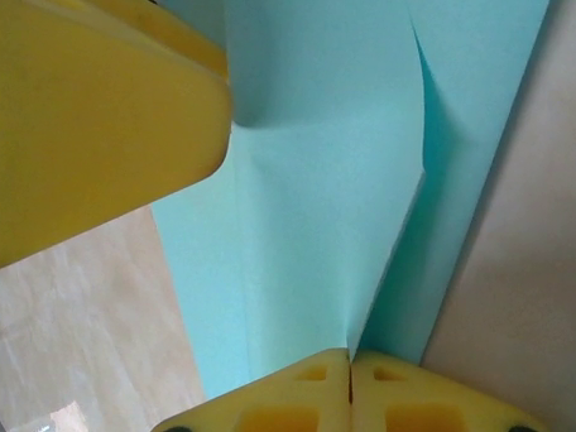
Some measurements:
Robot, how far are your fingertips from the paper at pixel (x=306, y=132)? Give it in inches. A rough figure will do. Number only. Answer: 2
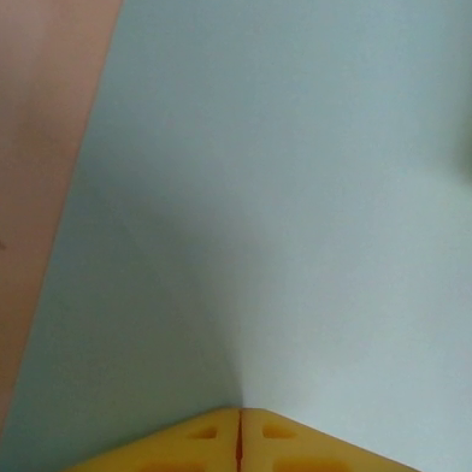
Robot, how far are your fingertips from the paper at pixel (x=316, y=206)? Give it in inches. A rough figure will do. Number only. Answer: 2
